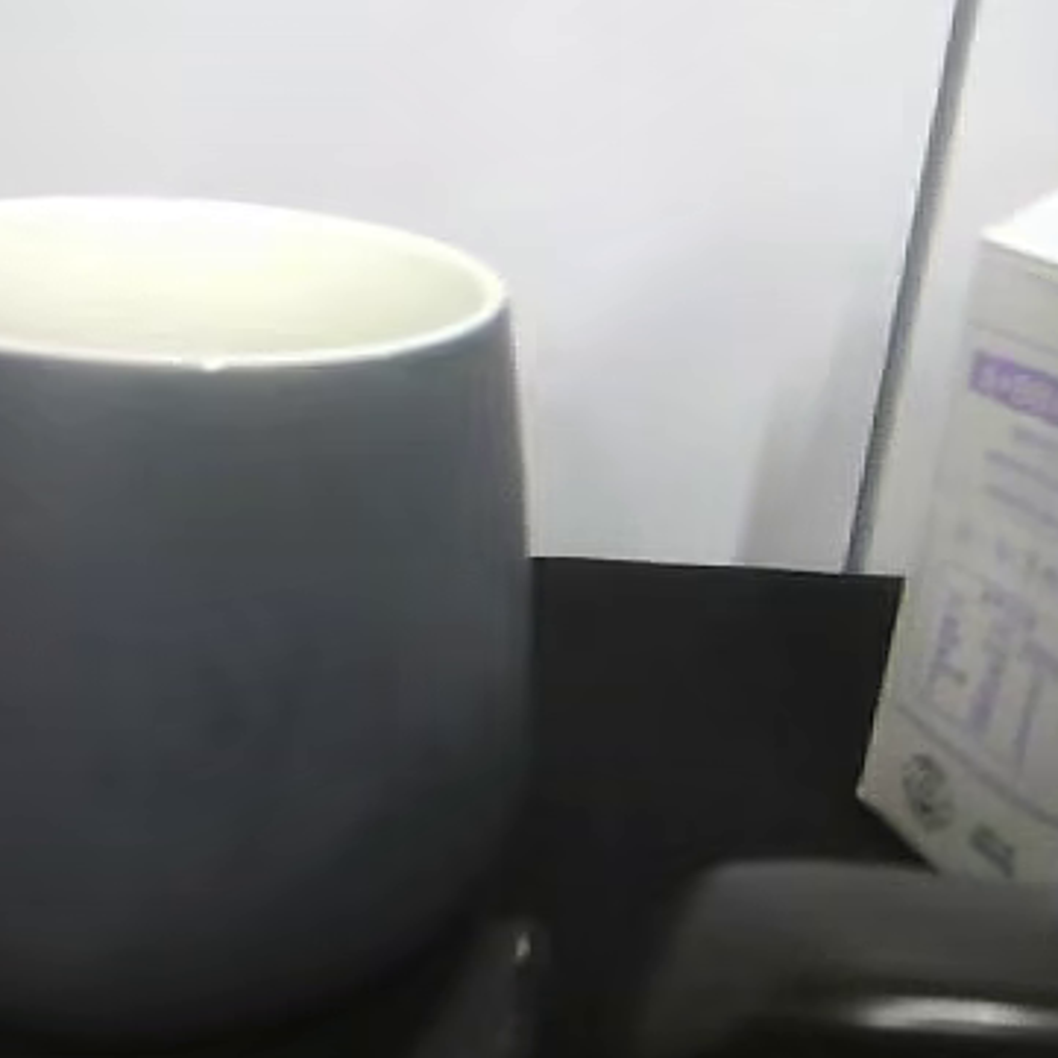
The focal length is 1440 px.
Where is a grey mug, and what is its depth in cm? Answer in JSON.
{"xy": [150, 479], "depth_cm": 13.7}
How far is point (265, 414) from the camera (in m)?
0.139
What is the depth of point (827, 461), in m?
0.297
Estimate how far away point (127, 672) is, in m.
0.144
